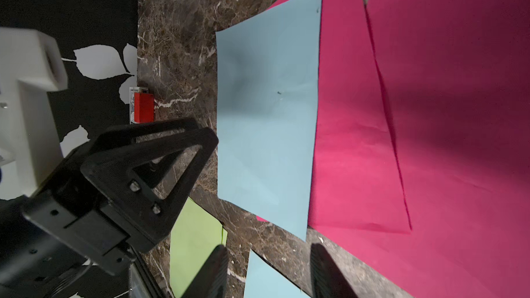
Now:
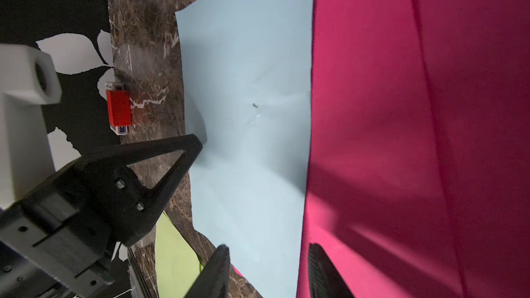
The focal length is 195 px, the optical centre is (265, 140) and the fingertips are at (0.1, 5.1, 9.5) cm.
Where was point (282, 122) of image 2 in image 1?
[298, 103]
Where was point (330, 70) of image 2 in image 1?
[329, 68]
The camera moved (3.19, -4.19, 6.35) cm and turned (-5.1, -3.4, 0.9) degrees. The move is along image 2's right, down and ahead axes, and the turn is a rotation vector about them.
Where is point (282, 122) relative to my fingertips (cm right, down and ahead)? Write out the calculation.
In image 1: (298, 103)
Lens distortion: small
Without the rotation = (298, 103) rotated by (5.1, 3.4, -0.9) degrees = (310, 83)
Parallax in y = 83 − 122 = -39 px
Pixels from centre = 83 − 140 = -57 px
Depth = (focal length × move down − pixels from centre × move ahead) / parallax = (195 × (-4.19) − (-57) × 6.35) / (-39) = (-817.05 − (-361.95)) / (-39) = -455.1 / (-39) = 11.7 cm
Right of the camera = (x − centre x) × depth / focal length = (282 − 265) × 11.7 / 195 = 1.0 cm
Down from the camera = (y − centre y) × depth / focal length = (122 − 140) × 11.7 / 195 = -1.1 cm
Offset = (right, down, depth) − fingertips = (1.0, -1.1, 11.7) − (0.1, 5.1, 9.5) = (0.9, -6.2, 2.2) cm
Is that point where the fingertips would close? no
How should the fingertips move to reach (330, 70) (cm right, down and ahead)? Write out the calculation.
In image 1: (329, 68)
Lens distortion: small, but non-square pixels can throw off triangulation
Estimated depth ≈ 9.3 cm
Right of the camera ≈ 3.1 cm
Down from the camera ≈ -3.1 cm
Offset = (right, down, depth) − fingertips = (3.1, -3.1, 9.3) − (0.1, 5.1, 9.5) = (3.0, -8.2, -0.2) cm
Is that point where the fingertips would close? no
